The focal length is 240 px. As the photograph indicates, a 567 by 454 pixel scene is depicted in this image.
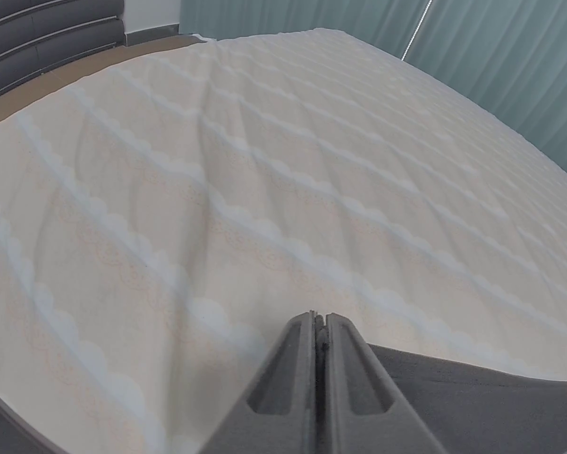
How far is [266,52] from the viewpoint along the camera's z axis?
18.06 inches

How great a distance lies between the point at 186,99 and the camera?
28.9 centimetres

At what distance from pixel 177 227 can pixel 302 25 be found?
1.590 meters

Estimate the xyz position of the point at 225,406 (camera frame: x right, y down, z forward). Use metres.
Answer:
(-0.036, 0.104, 0.128)

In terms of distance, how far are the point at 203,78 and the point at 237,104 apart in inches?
3.54

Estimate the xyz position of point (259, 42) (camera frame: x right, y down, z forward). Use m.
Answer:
(-0.071, -0.438, 0.494)

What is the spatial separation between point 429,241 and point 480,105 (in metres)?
1.341

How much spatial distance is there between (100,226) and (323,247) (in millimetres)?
180

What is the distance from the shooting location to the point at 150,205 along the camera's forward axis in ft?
0.635

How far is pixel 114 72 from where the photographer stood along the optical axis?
0.290 m

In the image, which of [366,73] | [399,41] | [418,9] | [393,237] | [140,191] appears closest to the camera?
[140,191]

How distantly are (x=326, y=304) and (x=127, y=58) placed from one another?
1840 millimetres

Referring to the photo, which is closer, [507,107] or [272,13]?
[507,107]

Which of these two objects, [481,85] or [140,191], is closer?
[140,191]

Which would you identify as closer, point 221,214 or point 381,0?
point 221,214

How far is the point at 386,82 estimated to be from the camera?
52.3 centimetres

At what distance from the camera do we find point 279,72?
40.4 cm

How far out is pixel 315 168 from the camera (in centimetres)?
26.0

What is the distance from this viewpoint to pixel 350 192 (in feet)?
0.815

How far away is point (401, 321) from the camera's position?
17.7 cm

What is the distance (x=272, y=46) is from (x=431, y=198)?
509 millimetres

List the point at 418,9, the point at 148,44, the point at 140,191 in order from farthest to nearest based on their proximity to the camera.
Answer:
the point at 148,44, the point at 418,9, the point at 140,191

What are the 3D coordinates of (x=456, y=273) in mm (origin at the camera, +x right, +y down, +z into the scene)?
(174, 53, 214)
